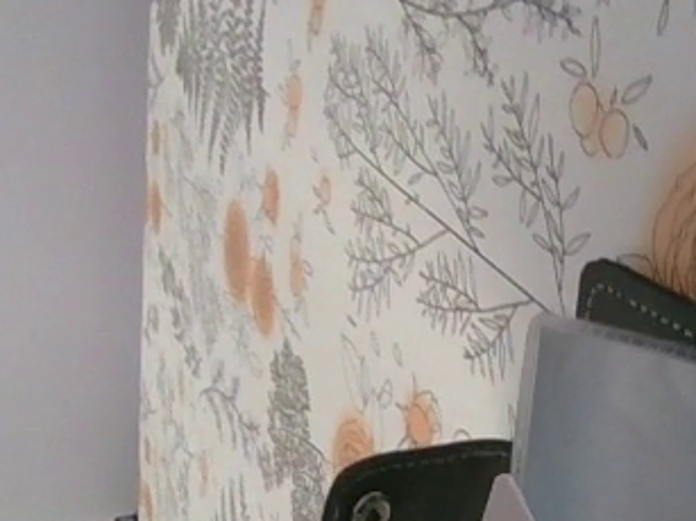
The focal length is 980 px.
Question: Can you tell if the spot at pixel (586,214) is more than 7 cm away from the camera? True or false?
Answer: True.

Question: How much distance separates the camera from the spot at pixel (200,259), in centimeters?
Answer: Depth: 47.0 cm.

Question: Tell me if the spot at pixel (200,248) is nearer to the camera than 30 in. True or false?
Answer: True.

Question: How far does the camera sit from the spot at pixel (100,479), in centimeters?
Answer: It's roughly 74.9 cm from the lens.

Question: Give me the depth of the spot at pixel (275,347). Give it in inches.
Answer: Its depth is about 14.1 in.

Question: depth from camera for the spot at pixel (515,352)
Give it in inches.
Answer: Around 7.7 in.

